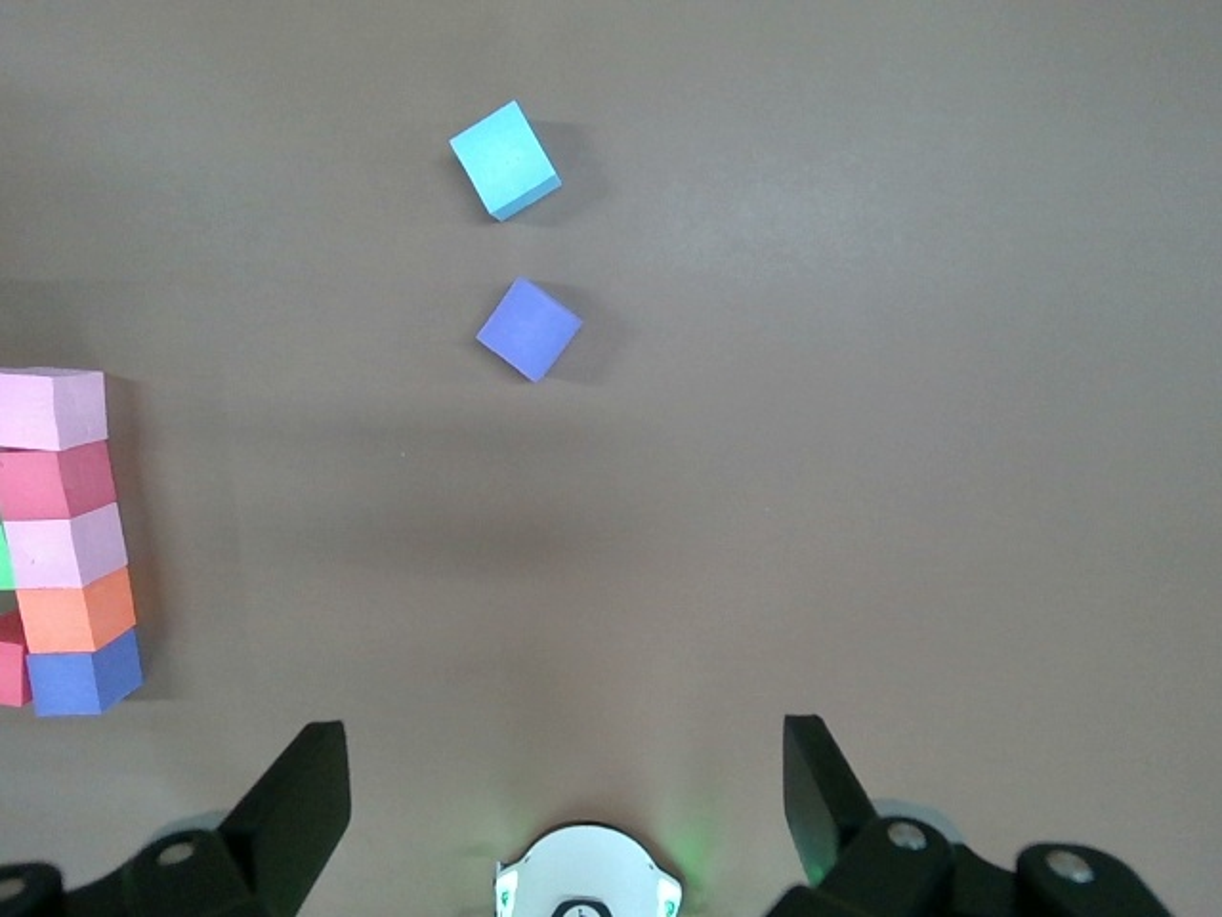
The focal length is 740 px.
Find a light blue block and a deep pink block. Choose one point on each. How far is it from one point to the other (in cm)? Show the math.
Light blue block: at (503, 157), depth ≈ 55.3 cm
Deep pink block: at (44, 486), depth ≈ 61.4 cm
Offset across the image ≈ 46.7 cm
Depth offset = 61.4 - 55.3 = 6.1 cm
Total distance = √(offset across the image² + depth offset²) = √(46.7² + 6.1²) = 47.1 cm
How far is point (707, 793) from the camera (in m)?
0.729
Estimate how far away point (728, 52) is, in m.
0.587
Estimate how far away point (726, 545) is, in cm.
67.4
